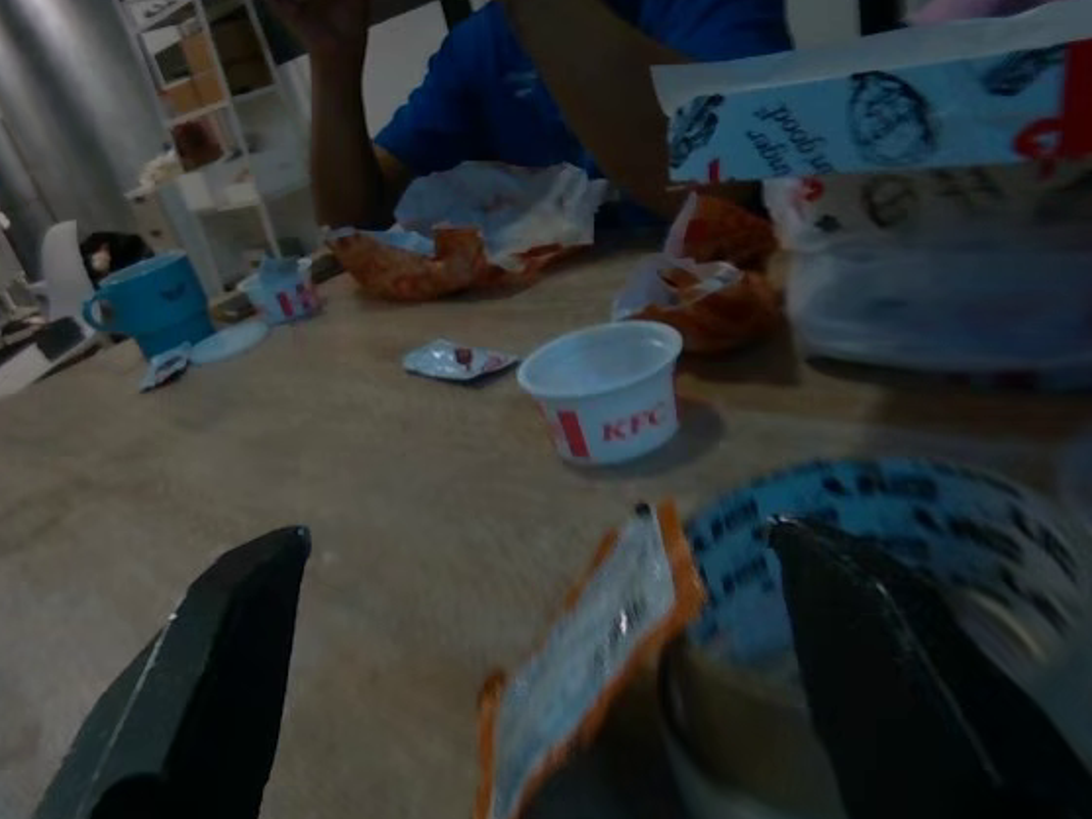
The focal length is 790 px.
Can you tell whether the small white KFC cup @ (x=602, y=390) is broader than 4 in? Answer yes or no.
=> No.
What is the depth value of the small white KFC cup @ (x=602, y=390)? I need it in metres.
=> Around 0.307 m.
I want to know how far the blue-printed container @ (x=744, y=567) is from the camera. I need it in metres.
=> Around 0.185 m.
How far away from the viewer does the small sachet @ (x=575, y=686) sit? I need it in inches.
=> Around 6.9 in.
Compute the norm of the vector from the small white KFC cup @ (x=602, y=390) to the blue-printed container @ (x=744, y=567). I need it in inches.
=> Around 5.2 in.
